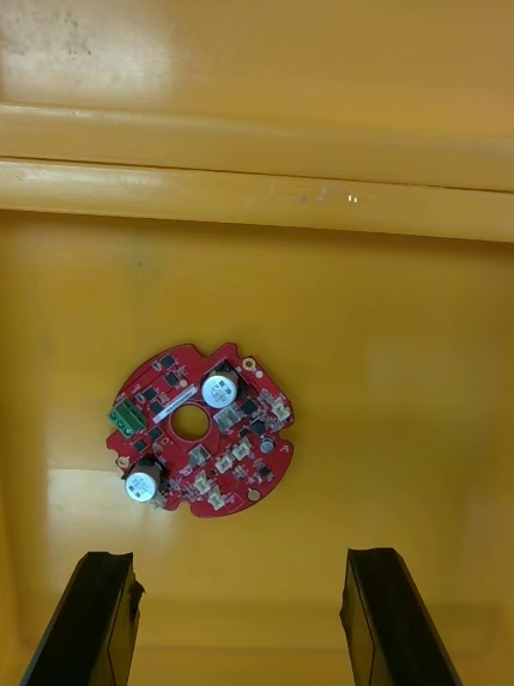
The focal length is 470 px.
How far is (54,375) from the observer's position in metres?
0.232

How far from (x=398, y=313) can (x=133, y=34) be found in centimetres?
16.6

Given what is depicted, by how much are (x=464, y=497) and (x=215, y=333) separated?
17.1 cm

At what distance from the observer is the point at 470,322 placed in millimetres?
232

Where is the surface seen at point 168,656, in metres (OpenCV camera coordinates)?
(-0.057, 0.202, 0.298)

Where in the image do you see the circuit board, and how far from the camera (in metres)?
(201,429), 0.239 metres

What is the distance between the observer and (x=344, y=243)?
216 mm

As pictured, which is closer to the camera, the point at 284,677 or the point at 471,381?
the point at 471,381

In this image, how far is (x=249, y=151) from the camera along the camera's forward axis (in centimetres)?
14.3

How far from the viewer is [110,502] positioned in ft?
0.850

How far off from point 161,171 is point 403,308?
13.5 centimetres

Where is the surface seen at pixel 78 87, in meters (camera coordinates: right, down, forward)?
(-0.074, -0.105, 0.191)

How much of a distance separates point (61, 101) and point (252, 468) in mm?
189

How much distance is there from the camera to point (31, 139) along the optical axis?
13.9 cm

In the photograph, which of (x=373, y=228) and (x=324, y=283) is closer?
(x=373, y=228)

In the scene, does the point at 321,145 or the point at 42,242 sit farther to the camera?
the point at 42,242

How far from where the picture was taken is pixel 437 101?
0.652 feet

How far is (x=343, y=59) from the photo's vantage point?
19.2cm
